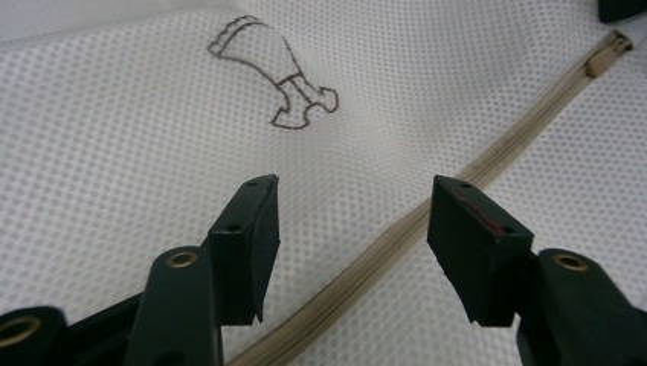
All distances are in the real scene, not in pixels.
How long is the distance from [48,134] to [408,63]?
200 millimetres

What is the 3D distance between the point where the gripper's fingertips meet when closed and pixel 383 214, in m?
0.049

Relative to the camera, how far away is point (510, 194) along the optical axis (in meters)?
0.178

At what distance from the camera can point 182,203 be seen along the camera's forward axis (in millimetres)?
150

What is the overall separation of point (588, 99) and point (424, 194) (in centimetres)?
11.8

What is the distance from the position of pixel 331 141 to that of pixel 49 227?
13.2cm

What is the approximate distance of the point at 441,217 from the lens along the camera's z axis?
95 mm

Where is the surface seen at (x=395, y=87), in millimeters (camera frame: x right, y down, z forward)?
(46, -61, 210)

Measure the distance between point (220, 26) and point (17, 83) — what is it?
98 millimetres

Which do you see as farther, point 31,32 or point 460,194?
point 31,32

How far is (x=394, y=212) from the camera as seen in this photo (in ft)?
0.525

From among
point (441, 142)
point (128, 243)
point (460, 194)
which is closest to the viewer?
point (460, 194)

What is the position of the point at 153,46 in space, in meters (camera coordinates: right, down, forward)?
(-0.089, -0.072, 0.172)

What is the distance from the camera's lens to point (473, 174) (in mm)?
181

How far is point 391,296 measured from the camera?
14.2 cm

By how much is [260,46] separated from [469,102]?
129 mm

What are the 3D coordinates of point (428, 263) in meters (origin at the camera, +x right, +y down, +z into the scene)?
(0.046, 0.035, 0.145)

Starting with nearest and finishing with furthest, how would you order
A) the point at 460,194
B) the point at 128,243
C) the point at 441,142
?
1. the point at 460,194
2. the point at 128,243
3. the point at 441,142

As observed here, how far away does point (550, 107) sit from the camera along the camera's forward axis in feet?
0.631

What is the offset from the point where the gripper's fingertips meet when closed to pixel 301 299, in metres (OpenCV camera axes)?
(-0.018, 0.038, 0.017)

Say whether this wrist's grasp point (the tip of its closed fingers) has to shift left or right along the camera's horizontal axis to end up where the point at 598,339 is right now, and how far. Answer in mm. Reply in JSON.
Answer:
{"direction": "right", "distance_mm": 32}

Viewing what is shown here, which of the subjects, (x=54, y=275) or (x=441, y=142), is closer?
(x=54, y=275)

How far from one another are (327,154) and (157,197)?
8.3 cm

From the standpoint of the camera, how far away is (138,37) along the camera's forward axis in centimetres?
17.0

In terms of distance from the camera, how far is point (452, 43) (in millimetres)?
211

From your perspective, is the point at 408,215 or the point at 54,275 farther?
the point at 408,215

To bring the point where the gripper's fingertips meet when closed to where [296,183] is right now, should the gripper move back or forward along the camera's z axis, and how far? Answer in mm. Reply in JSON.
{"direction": "forward", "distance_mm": 48}
